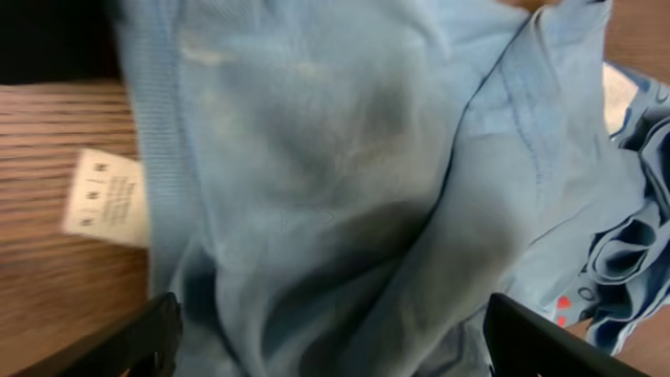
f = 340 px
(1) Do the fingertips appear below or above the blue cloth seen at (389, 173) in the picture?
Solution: In the picture, the fingertips are below the blue cloth seen at (389, 173).
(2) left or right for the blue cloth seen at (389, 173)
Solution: My answer: right.
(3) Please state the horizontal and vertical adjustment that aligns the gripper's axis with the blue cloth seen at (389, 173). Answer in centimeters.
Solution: The gripper should go 2.0cm right and 2.5cm up.
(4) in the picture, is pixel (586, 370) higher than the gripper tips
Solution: No.
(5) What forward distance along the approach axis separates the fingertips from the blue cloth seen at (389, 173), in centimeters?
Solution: 3.8cm in the pointing direction.
